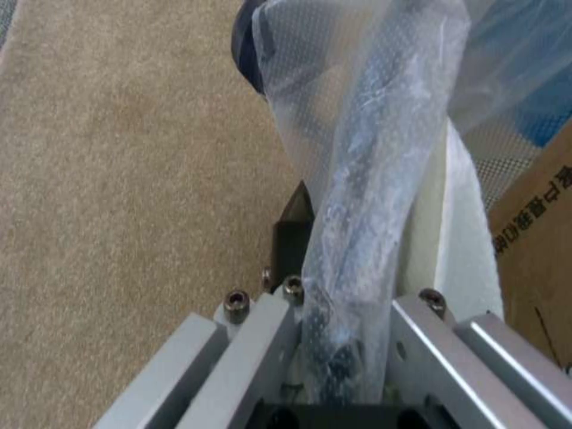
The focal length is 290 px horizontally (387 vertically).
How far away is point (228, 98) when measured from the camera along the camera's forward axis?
15.53 inches

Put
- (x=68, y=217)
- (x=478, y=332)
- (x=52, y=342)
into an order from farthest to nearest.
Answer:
(x=68, y=217) > (x=52, y=342) > (x=478, y=332)

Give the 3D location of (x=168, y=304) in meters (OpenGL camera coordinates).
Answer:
(-0.127, -0.071, -0.314)

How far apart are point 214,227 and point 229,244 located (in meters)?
0.02

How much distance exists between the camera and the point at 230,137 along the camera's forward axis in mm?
380

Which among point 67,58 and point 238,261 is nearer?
point 238,261

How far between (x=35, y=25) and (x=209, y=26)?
0.760 ft

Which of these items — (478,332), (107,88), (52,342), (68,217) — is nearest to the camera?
(478,332)

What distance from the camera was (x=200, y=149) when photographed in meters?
0.37

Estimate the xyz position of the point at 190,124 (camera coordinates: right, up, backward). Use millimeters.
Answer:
(-123, 91, -379)

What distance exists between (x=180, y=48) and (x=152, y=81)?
0.06 m

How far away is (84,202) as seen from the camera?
33.2 cm

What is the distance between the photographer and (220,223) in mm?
347

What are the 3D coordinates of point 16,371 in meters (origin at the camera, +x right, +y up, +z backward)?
(-0.259, -0.112, -0.277)

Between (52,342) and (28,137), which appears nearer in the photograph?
(52,342)

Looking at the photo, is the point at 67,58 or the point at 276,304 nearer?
the point at 276,304

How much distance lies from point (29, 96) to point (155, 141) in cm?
16.3

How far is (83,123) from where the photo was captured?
0.36 metres

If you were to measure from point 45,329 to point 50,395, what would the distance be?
0.05m

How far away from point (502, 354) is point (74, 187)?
403 millimetres

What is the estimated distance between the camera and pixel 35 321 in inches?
11.46

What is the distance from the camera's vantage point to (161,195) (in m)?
0.35

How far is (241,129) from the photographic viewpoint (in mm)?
385
